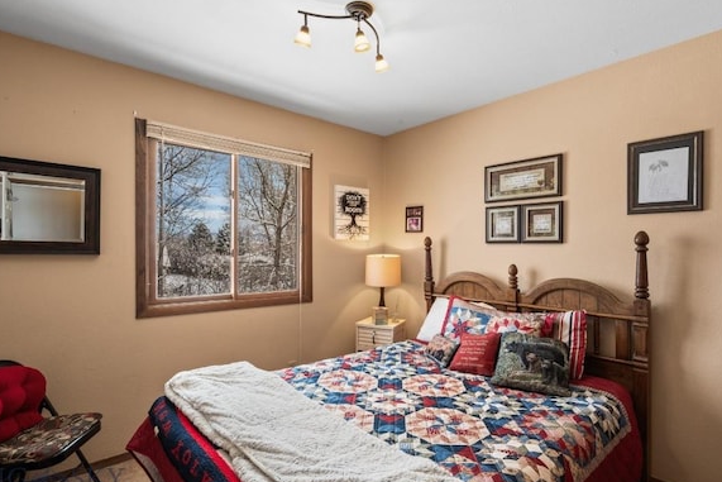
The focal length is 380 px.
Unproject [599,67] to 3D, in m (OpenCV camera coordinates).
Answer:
(1.59, -1.15, 2.46)

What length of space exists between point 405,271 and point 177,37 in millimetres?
2660

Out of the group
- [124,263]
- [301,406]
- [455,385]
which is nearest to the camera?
[301,406]

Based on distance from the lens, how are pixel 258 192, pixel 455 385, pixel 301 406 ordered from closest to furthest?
pixel 301 406 < pixel 455 385 < pixel 258 192

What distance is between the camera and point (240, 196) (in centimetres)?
319

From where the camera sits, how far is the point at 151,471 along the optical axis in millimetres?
2051

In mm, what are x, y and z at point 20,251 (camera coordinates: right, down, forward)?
(-1922, 58, 2232)

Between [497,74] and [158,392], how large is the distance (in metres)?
3.24

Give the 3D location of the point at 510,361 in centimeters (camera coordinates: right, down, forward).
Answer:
(86, 69, 216)

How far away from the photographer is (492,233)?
3.08m

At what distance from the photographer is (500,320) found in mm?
2493

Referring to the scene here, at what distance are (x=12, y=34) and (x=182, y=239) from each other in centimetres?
149

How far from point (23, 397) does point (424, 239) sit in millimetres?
2980

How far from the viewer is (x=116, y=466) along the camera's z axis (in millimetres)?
2510

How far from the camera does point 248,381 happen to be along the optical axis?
2.08 m

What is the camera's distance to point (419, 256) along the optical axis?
12.2ft

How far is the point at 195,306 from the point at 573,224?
279cm

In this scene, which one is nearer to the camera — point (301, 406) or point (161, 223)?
point (301, 406)

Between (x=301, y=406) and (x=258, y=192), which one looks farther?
(x=258, y=192)

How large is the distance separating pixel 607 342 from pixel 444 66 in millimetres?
2089

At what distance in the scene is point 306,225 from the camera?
3509 mm

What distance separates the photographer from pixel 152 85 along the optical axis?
2.71 metres
